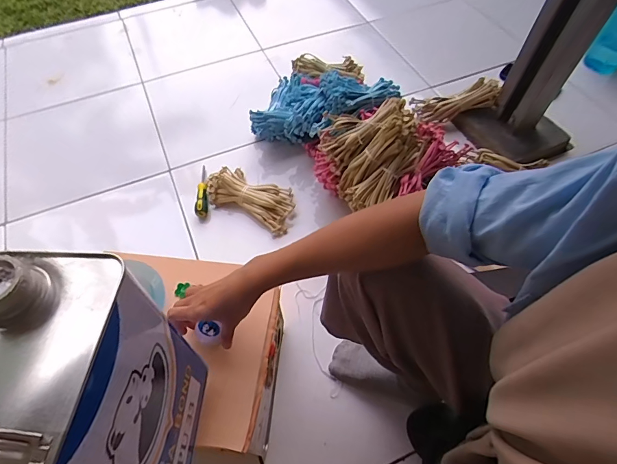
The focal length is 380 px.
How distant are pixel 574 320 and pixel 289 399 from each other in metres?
0.57

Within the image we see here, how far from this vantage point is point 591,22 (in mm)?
709

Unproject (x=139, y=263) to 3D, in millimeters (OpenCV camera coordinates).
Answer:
(-239, 44, 543)

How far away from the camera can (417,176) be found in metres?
0.79

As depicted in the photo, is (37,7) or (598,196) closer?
(598,196)

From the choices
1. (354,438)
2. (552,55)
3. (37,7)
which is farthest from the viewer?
(37,7)

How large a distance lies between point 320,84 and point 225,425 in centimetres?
74.3

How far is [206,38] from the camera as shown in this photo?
138.9cm

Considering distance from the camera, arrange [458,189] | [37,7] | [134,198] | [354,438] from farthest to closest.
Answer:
1. [37,7]
2. [134,198]
3. [354,438]
4. [458,189]

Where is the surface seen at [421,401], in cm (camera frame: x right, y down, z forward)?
(19.7, 29.6, 67.1)

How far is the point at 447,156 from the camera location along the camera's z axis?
2.736ft

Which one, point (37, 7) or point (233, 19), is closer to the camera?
point (233, 19)

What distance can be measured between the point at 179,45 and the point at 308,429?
1.37 m

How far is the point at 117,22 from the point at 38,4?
2.469 feet

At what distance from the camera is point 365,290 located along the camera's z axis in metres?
0.42

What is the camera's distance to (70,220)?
0.96 meters

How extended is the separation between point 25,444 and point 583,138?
4.055ft

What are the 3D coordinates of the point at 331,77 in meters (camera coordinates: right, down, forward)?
(0.053, -0.359, 0.890)

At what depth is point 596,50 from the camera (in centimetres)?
104.0

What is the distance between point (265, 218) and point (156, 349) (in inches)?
22.12

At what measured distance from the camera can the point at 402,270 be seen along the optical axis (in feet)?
1.31

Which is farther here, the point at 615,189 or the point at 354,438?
the point at 354,438

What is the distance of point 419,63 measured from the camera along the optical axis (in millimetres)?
1470
